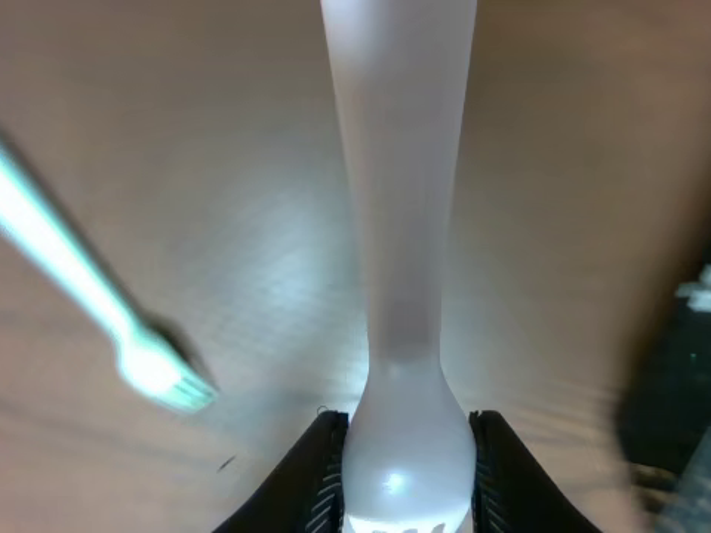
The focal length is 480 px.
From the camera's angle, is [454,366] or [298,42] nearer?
[298,42]

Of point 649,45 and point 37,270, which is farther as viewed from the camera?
point 37,270

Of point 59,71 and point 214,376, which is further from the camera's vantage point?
point 214,376

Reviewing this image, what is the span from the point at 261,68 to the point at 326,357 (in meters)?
0.140

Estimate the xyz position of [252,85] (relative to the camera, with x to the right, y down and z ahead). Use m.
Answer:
(-0.042, -0.076, 0.205)

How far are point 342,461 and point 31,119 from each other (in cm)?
21.1

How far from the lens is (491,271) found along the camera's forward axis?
229 mm

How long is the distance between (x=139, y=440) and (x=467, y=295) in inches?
7.86

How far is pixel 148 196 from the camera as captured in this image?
22.6 cm

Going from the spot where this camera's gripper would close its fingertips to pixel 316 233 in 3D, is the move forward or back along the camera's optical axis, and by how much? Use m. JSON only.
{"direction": "forward", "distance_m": 0.132}

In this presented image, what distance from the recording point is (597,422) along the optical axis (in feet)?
0.848

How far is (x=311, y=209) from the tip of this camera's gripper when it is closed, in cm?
14.4

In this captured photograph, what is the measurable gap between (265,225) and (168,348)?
0.085m

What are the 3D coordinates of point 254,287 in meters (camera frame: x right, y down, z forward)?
(-0.049, 0.010, 0.240)

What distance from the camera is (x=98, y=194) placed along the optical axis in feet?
0.745

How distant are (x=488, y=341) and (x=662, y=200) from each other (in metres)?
0.107

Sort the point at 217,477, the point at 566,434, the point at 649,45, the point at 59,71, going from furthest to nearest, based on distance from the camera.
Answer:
the point at 217,477, the point at 566,434, the point at 59,71, the point at 649,45

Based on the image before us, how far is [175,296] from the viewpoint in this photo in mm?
244

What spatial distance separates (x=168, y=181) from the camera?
22.2 centimetres

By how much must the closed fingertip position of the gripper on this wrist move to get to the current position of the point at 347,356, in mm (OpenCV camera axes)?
(-11, 13, 157)

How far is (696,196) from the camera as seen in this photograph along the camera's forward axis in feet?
0.684

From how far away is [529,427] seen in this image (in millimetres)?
262

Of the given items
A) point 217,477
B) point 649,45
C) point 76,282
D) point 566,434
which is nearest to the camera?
point 649,45

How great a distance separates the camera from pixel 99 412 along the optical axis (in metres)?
0.274

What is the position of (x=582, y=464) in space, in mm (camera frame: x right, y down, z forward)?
(134, 116, 270)

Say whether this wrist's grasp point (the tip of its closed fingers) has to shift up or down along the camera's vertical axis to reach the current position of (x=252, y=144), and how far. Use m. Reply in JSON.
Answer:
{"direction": "up", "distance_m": 0.087}

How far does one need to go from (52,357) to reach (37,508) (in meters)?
0.112
